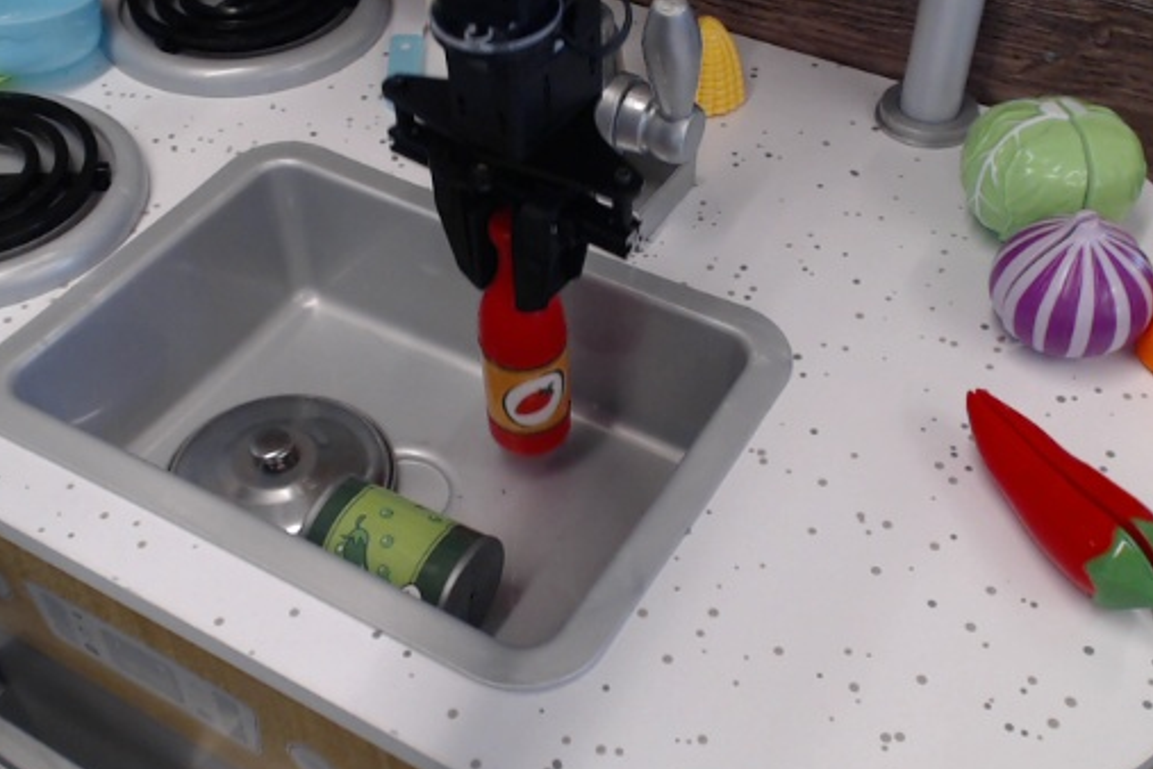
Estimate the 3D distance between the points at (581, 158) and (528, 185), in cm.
2.7
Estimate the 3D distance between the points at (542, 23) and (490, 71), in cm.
2.2
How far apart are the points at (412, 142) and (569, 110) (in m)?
0.06
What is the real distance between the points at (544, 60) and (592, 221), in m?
0.05
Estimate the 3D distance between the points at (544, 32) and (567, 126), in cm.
4.7
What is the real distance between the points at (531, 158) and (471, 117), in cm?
2.3
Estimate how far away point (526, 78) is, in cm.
41.6
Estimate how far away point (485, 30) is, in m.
0.41
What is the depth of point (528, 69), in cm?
41.5
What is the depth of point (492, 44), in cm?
40.0
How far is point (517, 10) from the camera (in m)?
0.40
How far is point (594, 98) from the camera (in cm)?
45.5
